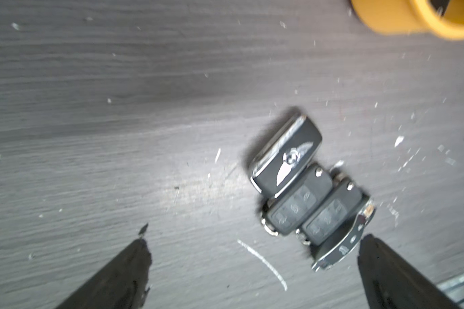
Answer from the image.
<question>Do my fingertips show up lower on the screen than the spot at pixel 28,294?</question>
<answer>No</answer>
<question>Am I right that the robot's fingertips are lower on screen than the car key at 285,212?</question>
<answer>Yes</answer>
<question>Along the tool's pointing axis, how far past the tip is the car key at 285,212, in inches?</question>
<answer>2.8 inches</answer>
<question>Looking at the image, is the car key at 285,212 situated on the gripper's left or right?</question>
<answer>Right</answer>
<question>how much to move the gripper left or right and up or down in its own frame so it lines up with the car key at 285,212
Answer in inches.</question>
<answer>1.1 inches right, 2.1 inches down</answer>
